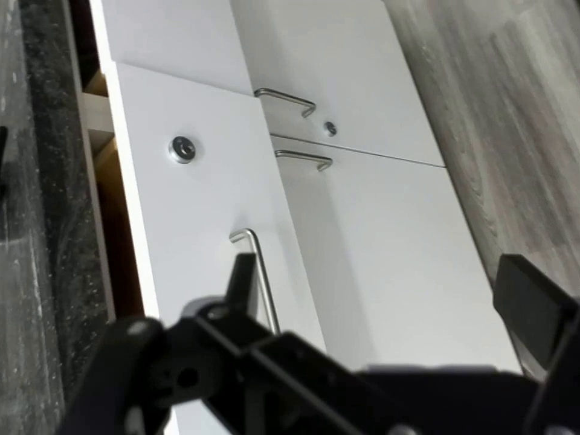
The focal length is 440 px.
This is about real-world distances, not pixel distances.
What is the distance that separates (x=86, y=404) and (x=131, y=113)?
308 mm

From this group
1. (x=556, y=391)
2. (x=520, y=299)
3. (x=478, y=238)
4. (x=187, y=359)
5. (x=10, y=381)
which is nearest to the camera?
(x=556, y=391)

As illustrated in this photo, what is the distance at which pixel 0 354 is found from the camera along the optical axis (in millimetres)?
373

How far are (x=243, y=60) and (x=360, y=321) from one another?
1.151ft

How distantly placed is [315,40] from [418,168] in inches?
11.99

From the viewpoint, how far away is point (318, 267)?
0.547m

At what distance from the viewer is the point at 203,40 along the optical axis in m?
0.477

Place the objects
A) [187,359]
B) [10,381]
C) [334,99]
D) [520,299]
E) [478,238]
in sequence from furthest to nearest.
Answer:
[478,238], [334,99], [10,381], [520,299], [187,359]

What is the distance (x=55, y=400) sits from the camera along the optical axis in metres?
0.295

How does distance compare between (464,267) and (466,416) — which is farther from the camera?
(464,267)

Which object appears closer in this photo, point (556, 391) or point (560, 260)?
point (556, 391)

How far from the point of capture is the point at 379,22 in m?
0.991

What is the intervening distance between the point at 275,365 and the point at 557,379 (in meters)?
0.053

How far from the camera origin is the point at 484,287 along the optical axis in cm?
85.1

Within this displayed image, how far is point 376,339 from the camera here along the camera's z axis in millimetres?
583

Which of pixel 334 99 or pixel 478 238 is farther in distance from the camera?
pixel 478 238

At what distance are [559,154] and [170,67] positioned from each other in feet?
2.404

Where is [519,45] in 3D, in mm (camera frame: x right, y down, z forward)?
(450, -338, 871)

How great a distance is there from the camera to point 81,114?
1.237 feet

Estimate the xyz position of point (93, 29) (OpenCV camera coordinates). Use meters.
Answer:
(-0.192, -0.184, 0.436)

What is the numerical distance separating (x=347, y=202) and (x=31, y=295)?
0.427m

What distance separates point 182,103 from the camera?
0.399 metres

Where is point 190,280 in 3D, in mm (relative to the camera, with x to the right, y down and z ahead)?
(-75, 47, 335)
